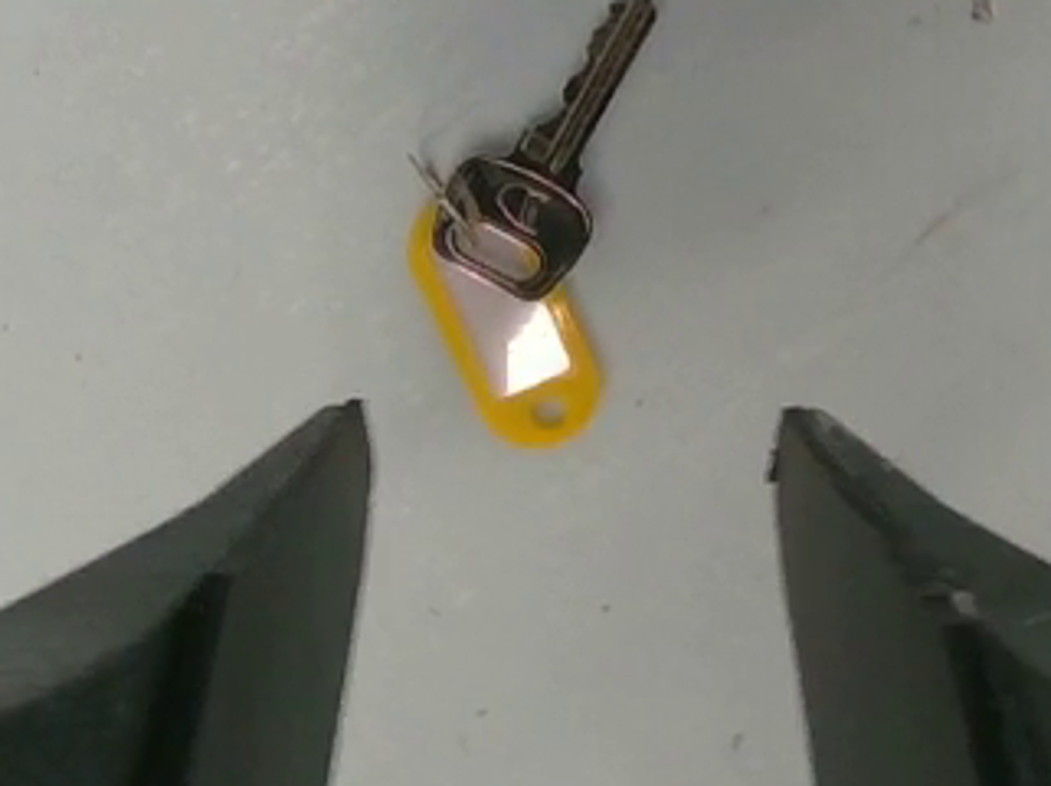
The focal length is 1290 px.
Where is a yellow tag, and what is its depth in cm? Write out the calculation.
Position in the image: (525, 361)
Edge pixels: (449, 347), (564, 290)
Span in pixels = sqrt((564 - 449)**2 + (347 - 290)**2) = 128 px
Actual span ~ 2.3 cm
Distance from the camera = focal length * actual span / span in pixels = 1290 * 2.3 / 128 = 23.2 cm
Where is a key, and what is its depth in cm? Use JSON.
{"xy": [512, 224], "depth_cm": 21.3}
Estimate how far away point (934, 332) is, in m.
0.23
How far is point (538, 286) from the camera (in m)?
0.21
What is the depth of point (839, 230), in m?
0.22
